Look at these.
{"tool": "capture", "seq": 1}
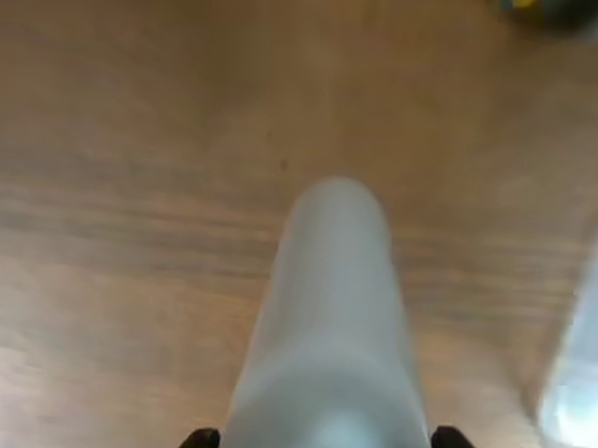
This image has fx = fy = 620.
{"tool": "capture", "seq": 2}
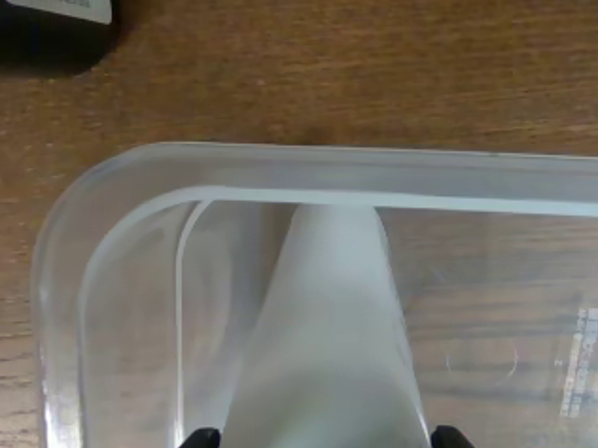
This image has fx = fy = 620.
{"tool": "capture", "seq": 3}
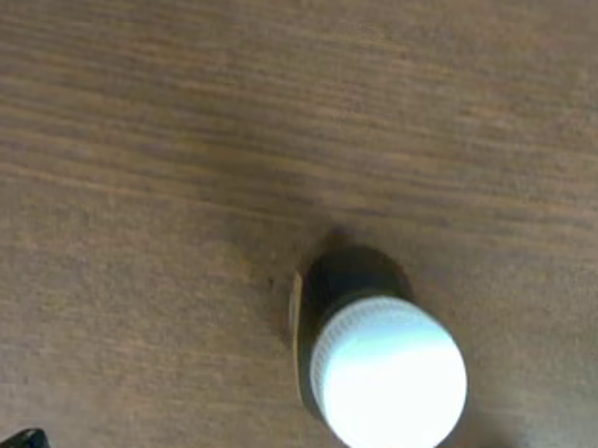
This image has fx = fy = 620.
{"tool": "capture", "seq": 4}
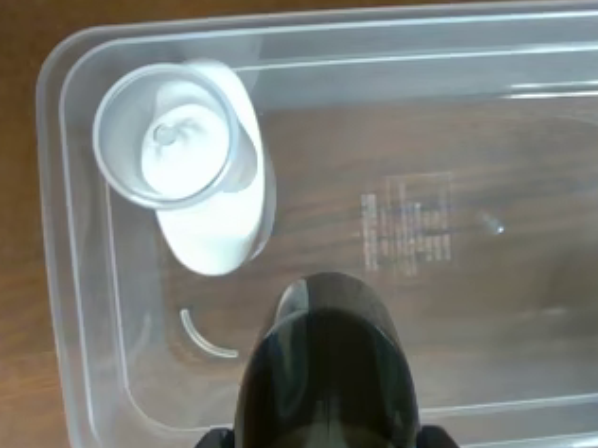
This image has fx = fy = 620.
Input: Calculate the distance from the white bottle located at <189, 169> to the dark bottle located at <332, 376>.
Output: Approx. 6.5 centimetres.
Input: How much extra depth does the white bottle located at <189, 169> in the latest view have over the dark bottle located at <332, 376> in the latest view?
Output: Approx. 4.4 centimetres.
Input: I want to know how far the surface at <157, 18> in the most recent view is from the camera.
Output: Approx. 27.4 centimetres.
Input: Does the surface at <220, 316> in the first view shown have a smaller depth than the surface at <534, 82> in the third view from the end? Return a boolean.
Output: False
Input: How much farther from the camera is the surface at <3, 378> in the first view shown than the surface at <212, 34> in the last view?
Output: 10.6 centimetres.
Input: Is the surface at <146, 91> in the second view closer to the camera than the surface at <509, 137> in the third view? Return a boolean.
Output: True
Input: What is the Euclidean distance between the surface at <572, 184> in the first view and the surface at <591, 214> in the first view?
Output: Approx. 1.4 centimetres.
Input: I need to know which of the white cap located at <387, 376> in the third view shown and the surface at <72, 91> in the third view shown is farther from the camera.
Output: The surface at <72, 91> in the third view shown.
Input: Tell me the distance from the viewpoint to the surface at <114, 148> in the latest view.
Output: Approx. 13.7 centimetres.
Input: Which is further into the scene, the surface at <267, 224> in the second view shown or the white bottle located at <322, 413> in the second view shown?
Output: The surface at <267, 224> in the second view shown.
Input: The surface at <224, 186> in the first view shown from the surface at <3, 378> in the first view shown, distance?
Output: Approx. 13.9 centimetres.
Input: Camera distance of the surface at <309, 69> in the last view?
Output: Approx. 27.6 centimetres.
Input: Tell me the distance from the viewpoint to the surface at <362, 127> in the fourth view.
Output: Approx. 27.6 centimetres.
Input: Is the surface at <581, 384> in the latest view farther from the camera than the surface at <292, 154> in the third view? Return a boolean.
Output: True
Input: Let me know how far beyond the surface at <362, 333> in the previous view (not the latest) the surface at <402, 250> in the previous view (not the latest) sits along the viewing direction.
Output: Approx. 11.4 centimetres.
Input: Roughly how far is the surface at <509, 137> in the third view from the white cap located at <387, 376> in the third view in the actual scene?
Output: Approx. 14.9 centimetres.
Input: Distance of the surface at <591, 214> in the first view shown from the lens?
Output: Approx. 22.6 centimetres.
